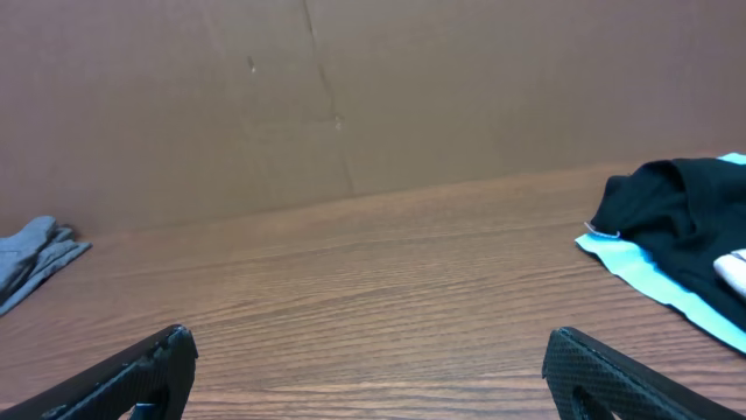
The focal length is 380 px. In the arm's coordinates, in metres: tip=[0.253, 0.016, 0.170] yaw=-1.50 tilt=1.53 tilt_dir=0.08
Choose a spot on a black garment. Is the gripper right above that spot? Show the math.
Black garment: pixel (676, 216)
Where the gripper would land: below the image
Offset right in the image ≈ 0.267 m
Offset up in the image ≈ 0.247 m
Image right, in the arm's axes = (cos(yaw), sin(yaw)) = (cos(-1.50), sin(-1.50)) = (0.071, -0.997)
Image up, in the arm's axes = (-sin(yaw), cos(yaw)) = (0.997, 0.071)
Move = offset right · image right + offset up · image up = 0.267 · (0.071, -0.997) + 0.247 · (0.997, 0.071) = (0.265, -0.249) m
Goal = tip + move = (0.253, 0.016) + (0.265, -0.249) = (0.518, -0.233) m
Distance to move = √(0.265² + (-0.249)²) = 0.364 m
Lined up (within 0.02 m)? 0.364 ≥ 0.02, so no
